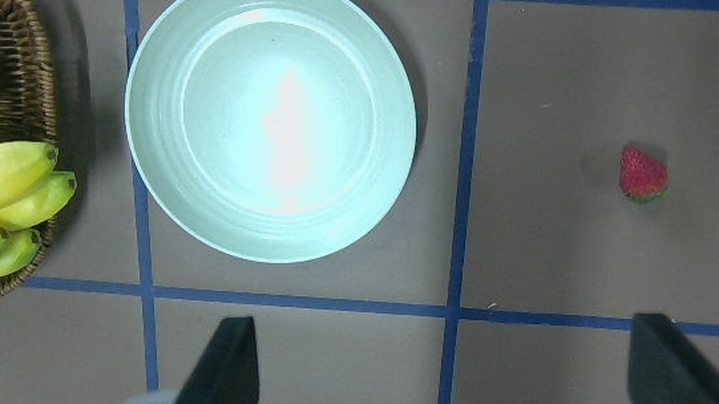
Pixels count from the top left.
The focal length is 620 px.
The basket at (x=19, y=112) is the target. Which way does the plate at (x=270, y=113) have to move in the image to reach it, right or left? left
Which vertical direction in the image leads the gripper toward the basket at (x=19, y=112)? up
